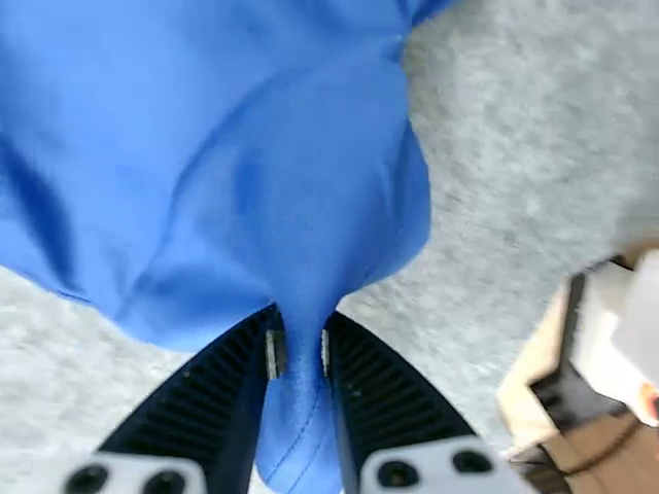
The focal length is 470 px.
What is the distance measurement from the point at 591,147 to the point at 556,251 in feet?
0.136

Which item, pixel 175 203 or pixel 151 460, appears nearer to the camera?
pixel 151 460

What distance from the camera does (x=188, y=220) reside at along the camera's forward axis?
5.95 inches

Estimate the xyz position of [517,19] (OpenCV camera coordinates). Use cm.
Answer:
(6.6, -7.2, 15.4)

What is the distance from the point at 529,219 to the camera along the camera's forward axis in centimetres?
18.0

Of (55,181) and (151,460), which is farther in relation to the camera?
(55,181)

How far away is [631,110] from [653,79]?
1.2 centimetres

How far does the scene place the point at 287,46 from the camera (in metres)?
0.143

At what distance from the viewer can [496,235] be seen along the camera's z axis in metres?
0.183

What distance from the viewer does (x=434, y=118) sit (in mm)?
165

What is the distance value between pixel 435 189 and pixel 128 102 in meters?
0.110

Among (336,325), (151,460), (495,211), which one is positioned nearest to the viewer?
(151,460)

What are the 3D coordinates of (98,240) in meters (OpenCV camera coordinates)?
(-0.074, 0.000, 0.159)

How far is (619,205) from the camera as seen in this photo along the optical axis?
17.8cm

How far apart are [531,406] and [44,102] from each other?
9.17 inches

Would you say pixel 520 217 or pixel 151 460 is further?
pixel 520 217

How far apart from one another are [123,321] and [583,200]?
0.570 feet

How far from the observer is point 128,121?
0.492ft

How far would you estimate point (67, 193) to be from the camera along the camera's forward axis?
6.13 inches

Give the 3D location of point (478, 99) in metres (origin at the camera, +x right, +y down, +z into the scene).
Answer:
(0.056, -0.049, 0.163)

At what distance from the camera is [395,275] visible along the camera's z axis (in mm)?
190

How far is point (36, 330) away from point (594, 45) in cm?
24.4

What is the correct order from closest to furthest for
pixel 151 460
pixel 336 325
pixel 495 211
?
pixel 151 460 → pixel 336 325 → pixel 495 211
